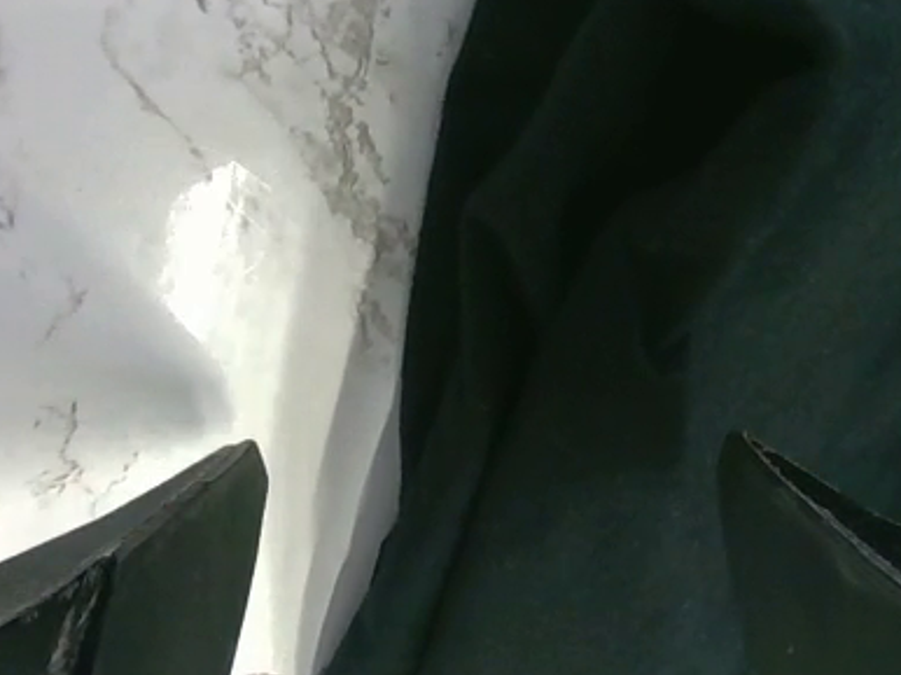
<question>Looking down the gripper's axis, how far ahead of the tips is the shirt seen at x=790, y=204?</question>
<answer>2.1 centimetres</answer>
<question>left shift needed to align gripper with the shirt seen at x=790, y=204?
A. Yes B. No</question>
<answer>B</answer>
